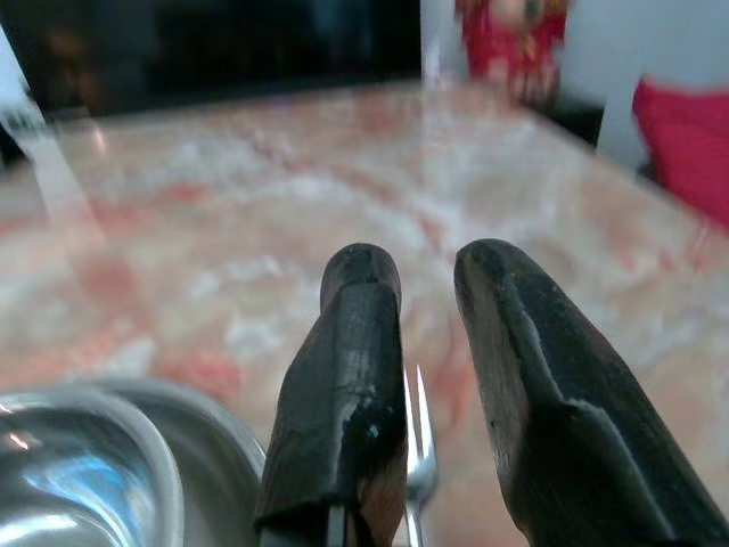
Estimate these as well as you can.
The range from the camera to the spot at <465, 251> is 10.1 cm.
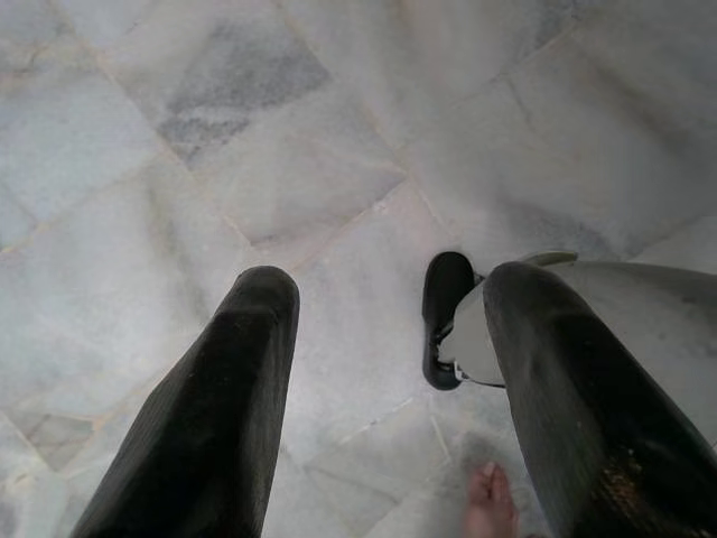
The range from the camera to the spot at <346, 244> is 65.0 cm.
